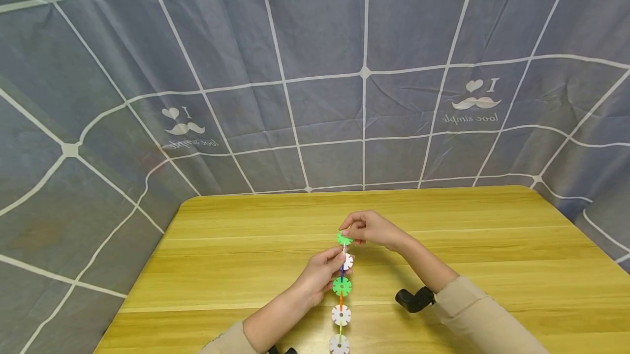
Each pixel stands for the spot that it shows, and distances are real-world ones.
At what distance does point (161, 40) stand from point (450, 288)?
2.004 ft

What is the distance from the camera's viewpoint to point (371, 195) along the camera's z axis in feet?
2.14

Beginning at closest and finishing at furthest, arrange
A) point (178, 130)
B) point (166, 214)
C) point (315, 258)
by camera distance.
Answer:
1. point (315, 258)
2. point (178, 130)
3. point (166, 214)

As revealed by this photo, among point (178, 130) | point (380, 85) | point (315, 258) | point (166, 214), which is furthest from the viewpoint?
point (166, 214)

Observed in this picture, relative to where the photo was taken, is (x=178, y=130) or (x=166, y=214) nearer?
(x=178, y=130)

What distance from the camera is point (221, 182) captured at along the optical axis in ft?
2.06

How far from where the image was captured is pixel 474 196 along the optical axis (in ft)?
2.06

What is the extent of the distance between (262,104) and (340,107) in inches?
6.42

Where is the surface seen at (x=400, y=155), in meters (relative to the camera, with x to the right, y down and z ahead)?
(0.208, -0.058, 0.585)

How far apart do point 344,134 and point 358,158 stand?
87mm

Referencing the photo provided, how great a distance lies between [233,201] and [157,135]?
0.848 feet

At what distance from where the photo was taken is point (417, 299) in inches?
14.12

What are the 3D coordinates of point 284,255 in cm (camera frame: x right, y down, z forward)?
(-7.6, 19.8, 52.1)

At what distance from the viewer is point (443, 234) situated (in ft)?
1.80

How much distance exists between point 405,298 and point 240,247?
1.193 ft

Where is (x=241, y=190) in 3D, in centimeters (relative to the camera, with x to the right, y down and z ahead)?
(-21.5, 4.3, 65.5)

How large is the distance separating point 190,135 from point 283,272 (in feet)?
1.31

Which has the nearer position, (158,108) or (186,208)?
(158,108)

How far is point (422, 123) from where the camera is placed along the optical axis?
1.720ft

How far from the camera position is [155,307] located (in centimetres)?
44.0

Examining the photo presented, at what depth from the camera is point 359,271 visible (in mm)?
484

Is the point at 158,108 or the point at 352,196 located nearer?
the point at 158,108

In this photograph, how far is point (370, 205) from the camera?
62.2 centimetres
